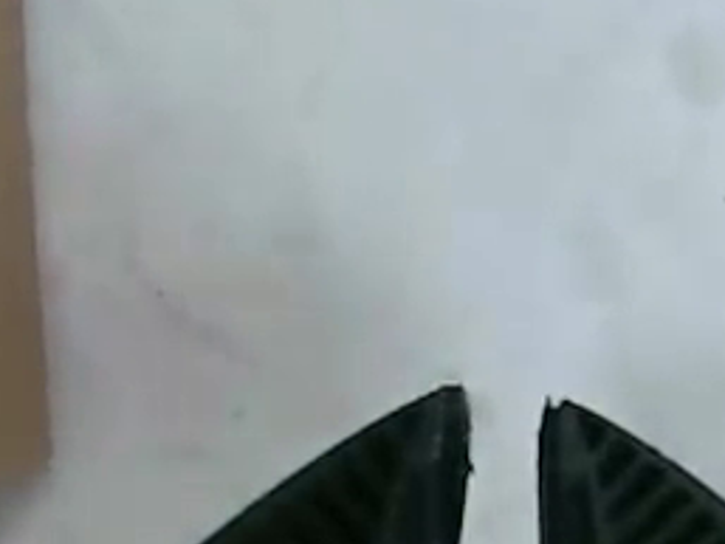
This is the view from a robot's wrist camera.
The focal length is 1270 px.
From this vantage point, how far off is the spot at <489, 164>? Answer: 0.176 metres
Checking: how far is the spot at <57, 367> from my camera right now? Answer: 0.190 metres
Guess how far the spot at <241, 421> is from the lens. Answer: 0.184 metres
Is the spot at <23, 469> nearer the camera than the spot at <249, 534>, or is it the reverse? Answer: the spot at <249, 534>
